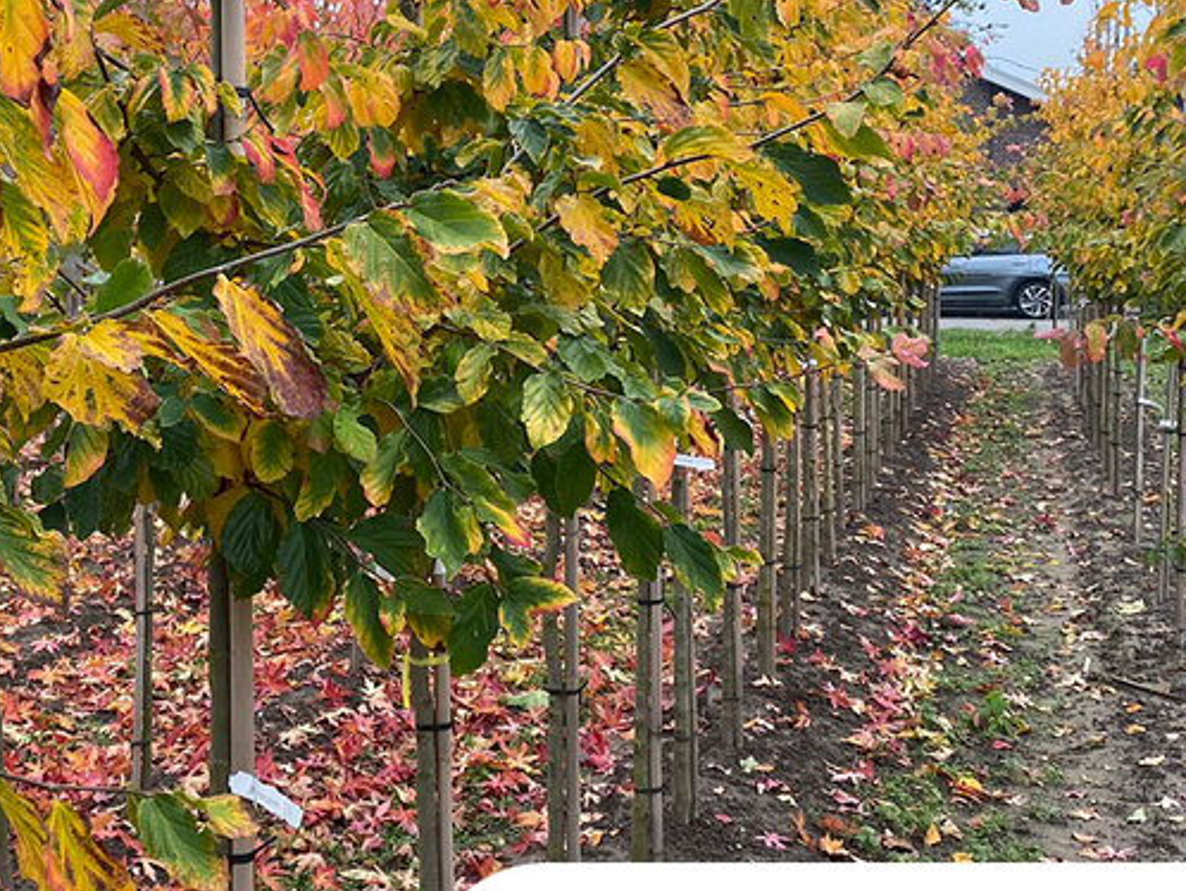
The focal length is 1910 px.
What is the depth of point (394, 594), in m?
2.574
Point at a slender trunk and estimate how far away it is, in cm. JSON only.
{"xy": [215, 577], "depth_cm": 293.1}
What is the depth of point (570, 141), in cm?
281.5
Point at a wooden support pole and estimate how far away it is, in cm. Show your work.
Pixel: (646, 720)
Edges: (646, 482), (646, 858)
Size in the image = 858 - 482 = 376 px
Physical size ≈ 87.8 cm
Distance from the camera = focal length × physical size / size in the image = 1910 × 87.8 / 376 = 446.0 cm
